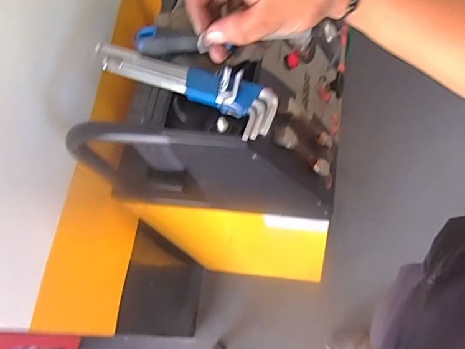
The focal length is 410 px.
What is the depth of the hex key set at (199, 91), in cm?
44.2
